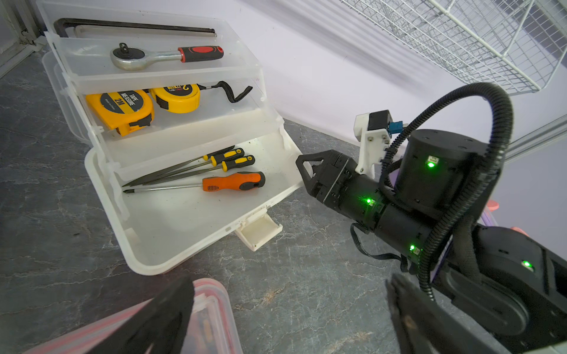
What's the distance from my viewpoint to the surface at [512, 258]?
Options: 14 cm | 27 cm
14 cm
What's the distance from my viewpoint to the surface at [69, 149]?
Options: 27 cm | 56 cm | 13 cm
27 cm
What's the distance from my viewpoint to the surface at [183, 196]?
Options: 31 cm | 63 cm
31 cm
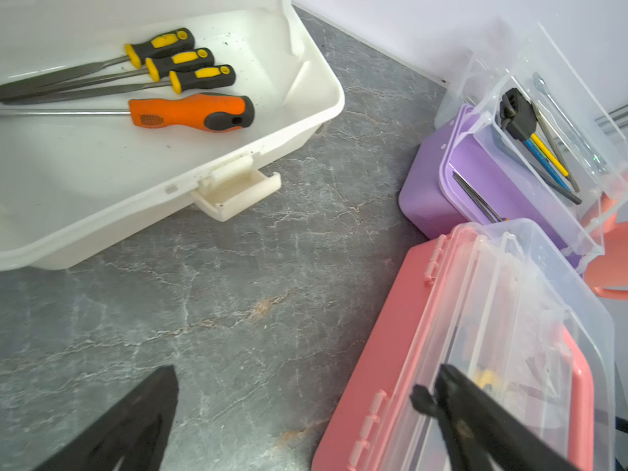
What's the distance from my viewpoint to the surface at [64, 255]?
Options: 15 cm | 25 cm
15 cm
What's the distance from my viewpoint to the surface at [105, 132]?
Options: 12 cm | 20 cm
20 cm
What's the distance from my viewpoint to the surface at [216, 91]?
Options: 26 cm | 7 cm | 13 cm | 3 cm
26 cm
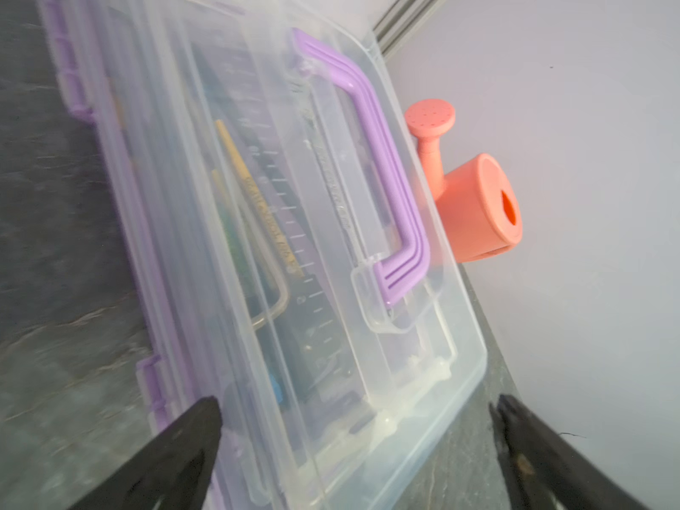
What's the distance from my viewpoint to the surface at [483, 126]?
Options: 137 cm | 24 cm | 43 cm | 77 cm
43 cm
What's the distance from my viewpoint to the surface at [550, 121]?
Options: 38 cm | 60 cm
38 cm
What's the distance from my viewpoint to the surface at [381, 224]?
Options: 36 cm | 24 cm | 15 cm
15 cm
